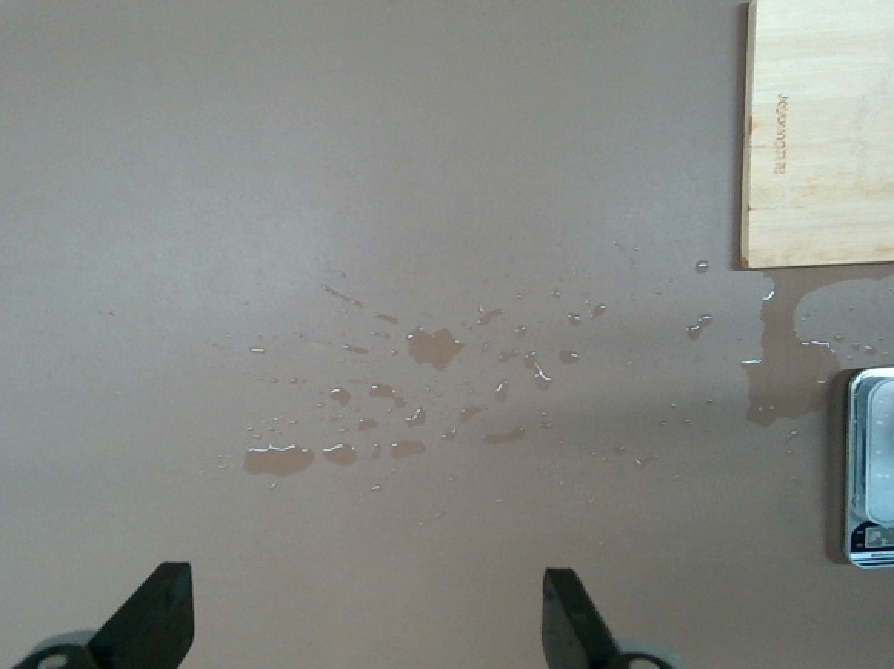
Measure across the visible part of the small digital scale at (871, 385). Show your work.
Actual size ~ 20.0 cm
Opposite edges: (869, 369), (869, 566)
Apparent size = 566 - 369 = 197 px
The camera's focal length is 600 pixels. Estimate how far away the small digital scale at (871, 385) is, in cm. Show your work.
Distance from the camera = focal length * actual size / apparent size = 600 * 20.0 / 197 = 60.9 cm
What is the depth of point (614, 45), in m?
0.548
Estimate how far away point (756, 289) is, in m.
0.576
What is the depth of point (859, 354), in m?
0.582
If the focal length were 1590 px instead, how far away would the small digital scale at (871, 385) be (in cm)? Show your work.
Distance from the camera = focal length * actual size / apparent size = 1590 * 20.0 / 197 = 161.4 cm
